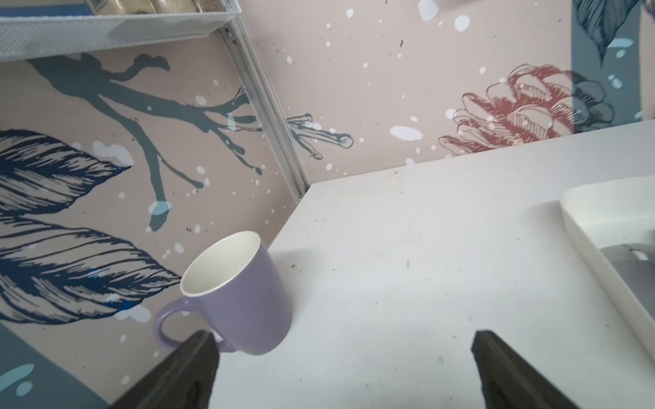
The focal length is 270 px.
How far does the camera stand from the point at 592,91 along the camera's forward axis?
408 millimetres

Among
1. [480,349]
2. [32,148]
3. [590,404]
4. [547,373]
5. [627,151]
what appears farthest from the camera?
[627,151]

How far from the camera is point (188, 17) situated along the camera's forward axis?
331 mm

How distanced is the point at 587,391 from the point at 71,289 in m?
0.457

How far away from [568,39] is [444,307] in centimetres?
44.9

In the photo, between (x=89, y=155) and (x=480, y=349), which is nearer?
(x=480, y=349)

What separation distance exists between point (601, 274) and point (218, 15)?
1.649 feet

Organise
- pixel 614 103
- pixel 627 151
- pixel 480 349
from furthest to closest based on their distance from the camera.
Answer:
1. pixel 614 103
2. pixel 627 151
3. pixel 480 349

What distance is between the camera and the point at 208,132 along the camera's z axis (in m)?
0.479

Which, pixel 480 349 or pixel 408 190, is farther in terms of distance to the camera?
pixel 408 190

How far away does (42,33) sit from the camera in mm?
229

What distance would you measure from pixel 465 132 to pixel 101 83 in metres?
0.570

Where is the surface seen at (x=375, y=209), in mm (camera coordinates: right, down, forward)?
(81, 6, 448)

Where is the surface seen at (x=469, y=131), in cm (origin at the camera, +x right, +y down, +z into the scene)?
(27.6, -13.2, 50.2)

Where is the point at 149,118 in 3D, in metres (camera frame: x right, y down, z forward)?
(-0.249, -0.114, 0.394)

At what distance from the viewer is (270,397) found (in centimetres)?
26.0

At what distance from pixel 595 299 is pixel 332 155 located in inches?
19.53

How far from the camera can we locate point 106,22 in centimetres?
25.7

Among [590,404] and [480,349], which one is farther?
[590,404]

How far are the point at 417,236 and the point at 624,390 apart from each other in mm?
215

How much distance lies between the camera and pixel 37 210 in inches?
11.44

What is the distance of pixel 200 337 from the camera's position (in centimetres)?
9.4

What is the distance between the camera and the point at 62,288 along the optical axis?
0.300 m
